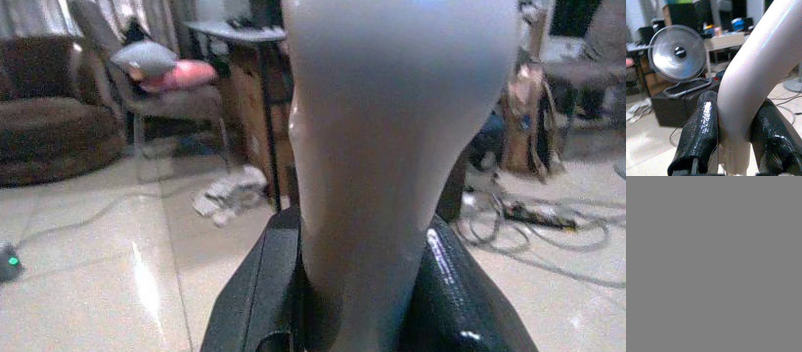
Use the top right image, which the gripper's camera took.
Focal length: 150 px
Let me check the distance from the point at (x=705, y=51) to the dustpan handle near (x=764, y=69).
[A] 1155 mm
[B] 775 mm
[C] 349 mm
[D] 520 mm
A
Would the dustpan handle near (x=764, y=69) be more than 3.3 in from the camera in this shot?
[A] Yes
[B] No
B
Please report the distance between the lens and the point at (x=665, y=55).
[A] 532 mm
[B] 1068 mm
B
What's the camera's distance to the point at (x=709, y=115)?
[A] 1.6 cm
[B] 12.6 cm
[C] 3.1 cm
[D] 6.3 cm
D
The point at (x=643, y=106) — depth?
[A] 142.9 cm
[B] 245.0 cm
A
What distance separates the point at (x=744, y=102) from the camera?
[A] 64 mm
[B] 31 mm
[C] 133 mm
A
